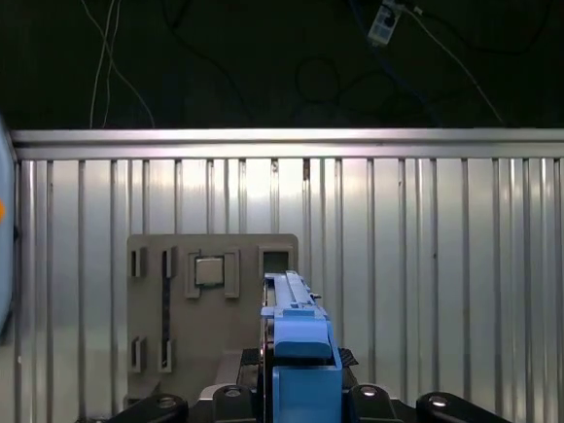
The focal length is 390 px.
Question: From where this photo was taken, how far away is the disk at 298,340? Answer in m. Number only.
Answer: 0.122

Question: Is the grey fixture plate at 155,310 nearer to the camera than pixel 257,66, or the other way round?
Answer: grey fixture plate at 155,310

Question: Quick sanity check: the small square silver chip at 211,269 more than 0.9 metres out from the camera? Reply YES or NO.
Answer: NO

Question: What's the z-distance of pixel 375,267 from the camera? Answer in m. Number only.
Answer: 0.485

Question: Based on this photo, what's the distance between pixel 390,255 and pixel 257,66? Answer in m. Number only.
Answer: 1.033

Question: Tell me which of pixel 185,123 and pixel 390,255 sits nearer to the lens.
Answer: pixel 390,255

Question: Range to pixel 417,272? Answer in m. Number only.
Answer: 0.488

